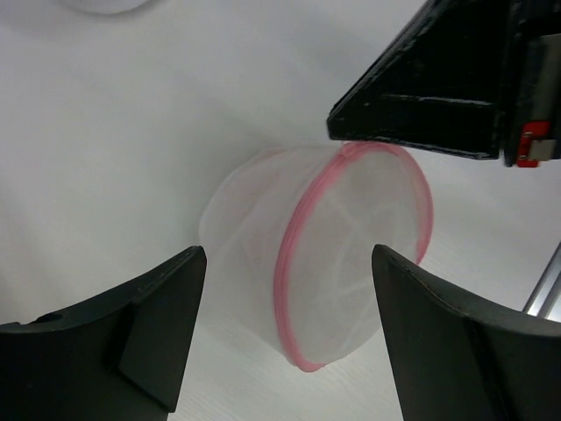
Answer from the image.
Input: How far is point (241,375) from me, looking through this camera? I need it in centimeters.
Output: 31.0 cm
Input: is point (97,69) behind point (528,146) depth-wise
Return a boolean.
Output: true
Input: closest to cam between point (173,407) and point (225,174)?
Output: point (173,407)
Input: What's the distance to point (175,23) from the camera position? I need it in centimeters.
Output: 35.9 cm
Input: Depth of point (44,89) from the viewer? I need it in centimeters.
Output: 33.7 cm
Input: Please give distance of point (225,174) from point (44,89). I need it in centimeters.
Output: 20.0 cm
